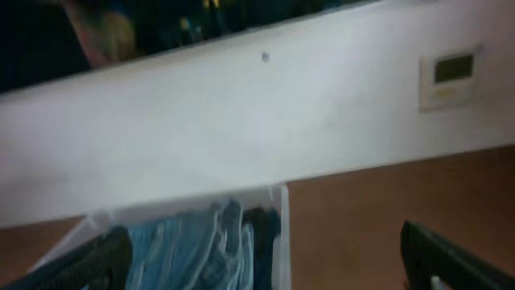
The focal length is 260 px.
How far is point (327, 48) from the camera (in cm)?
58.9
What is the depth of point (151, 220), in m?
0.457
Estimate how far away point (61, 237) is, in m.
0.708
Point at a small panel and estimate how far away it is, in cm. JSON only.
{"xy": [451, 78], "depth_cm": 59.1}
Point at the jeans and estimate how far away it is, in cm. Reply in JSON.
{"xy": [193, 250], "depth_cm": 35.7}
